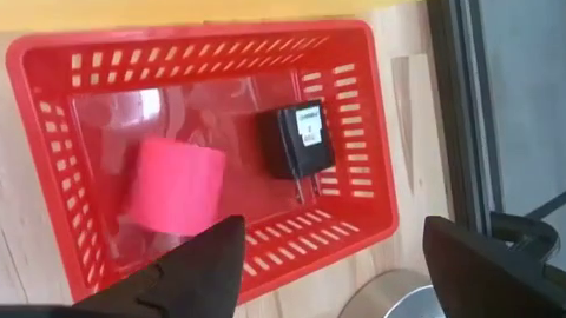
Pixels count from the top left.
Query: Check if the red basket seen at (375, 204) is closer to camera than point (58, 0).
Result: No
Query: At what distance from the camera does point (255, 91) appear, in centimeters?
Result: 22.2 cm
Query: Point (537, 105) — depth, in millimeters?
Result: 1918 mm
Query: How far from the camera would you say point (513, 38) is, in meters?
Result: 1.790 m
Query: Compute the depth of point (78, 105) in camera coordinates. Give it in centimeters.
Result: 17.9 cm
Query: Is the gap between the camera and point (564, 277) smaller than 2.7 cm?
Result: No
